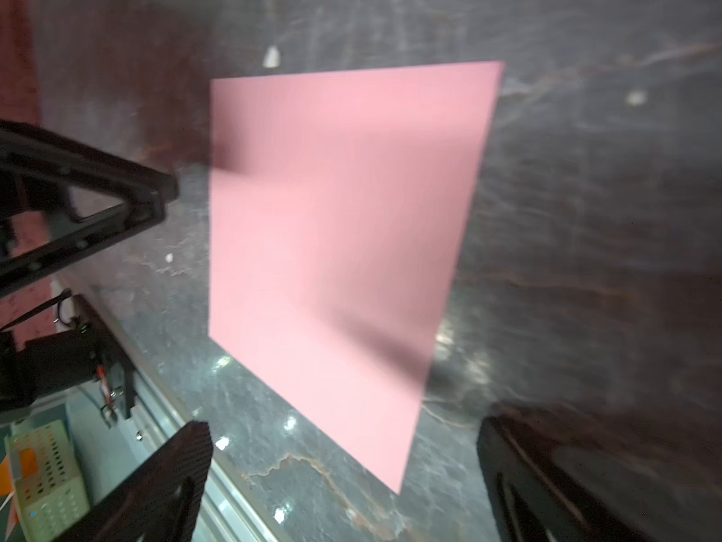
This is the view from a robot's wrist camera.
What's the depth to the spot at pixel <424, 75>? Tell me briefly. Estimated at 9.5 centimetres.
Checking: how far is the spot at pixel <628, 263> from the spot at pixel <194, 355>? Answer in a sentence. I'd say 24.2 centimetres.
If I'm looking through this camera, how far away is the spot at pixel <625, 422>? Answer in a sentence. I'd say 8.1 centimetres.
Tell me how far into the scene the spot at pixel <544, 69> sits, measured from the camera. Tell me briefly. 7.9 centimetres.
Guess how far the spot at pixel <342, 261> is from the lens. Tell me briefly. 12.5 centimetres.
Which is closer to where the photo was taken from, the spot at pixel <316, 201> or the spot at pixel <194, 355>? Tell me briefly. Looks like the spot at pixel <316, 201>.
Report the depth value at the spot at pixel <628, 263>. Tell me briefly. Somewhere near 7.6 centimetres.
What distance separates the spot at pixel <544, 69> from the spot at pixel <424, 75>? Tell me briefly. About 3.2 centimetres apart.
